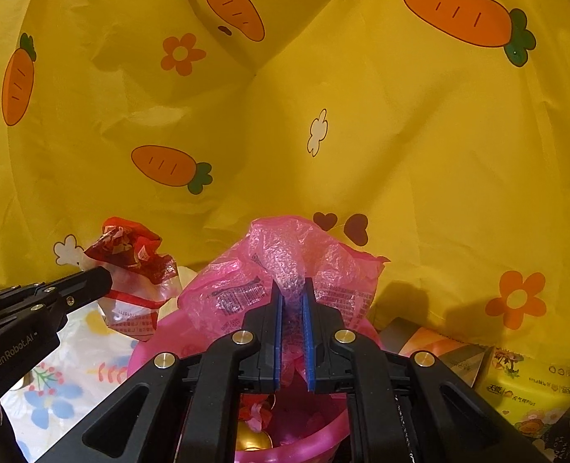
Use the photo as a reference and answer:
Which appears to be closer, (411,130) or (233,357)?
(233,357)

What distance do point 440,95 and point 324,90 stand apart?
0.570 feet

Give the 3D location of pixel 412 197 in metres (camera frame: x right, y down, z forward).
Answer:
(0.159, -0.042, 0.291)

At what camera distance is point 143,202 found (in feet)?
1.50

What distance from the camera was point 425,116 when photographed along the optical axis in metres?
0.24

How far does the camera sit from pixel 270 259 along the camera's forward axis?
0.394 feet

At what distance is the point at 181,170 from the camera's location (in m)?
0.47

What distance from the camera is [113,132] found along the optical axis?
385 millimetres

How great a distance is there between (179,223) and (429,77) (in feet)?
1.67

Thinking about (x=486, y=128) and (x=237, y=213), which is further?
(x=237, y=213)

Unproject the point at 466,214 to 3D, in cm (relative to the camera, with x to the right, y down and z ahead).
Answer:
(20.7, -1.9, 23.9)

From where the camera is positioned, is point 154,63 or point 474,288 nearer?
point 474,288

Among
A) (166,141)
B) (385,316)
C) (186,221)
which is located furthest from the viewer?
(186,221)

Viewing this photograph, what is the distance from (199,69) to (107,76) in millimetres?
194

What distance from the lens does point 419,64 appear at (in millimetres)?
219

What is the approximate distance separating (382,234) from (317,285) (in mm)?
249

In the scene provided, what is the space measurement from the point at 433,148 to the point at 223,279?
0.26 metres

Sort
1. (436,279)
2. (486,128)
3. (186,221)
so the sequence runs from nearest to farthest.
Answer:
(486,128), (436,279), (186,221)

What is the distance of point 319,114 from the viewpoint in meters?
0.35

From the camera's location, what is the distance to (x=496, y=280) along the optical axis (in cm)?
21.8

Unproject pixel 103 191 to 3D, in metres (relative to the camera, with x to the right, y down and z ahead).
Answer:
(-0.342, -0.073, 0.389)

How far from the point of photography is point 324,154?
35.2 centimetres

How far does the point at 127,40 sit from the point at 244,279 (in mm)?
496
